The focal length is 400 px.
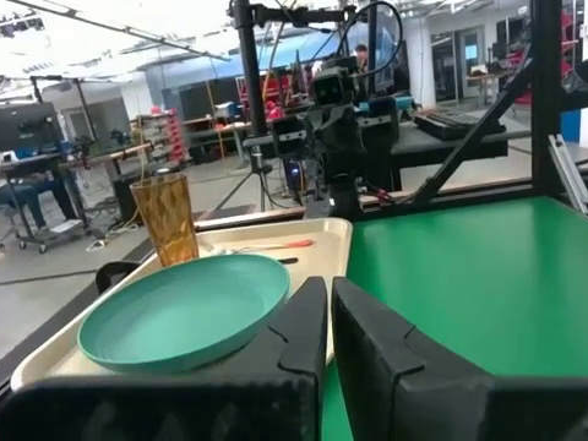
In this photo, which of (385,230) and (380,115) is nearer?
(380,115)

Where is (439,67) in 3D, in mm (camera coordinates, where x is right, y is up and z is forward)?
(1893, 1990, 5180)

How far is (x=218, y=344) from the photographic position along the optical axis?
416mm

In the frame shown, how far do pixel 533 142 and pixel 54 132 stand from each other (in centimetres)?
567.3

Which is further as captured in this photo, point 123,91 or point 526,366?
point 123,91

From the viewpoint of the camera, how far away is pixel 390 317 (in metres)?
0.079

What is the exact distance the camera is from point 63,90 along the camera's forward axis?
5.557 m

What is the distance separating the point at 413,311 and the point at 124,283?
473mm

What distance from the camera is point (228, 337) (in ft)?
1.378

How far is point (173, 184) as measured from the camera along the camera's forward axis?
2.329 feet

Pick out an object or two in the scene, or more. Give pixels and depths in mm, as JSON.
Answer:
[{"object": "smooth cream tray", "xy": [320, 239], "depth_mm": 826}, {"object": "glossy teal plate", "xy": [188, 311], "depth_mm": 580}]

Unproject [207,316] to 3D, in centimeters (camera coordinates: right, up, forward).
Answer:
(-12.1, -13.5, 55.5)

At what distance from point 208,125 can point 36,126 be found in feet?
7.316

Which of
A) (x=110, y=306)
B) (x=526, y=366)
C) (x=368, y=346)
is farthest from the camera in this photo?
(x=110, y=306)

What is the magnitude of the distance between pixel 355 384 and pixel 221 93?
20.432 feet

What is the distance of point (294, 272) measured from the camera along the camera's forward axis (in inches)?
26.84

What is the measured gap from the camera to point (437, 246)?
703 millimetres

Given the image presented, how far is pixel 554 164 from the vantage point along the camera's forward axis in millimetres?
873
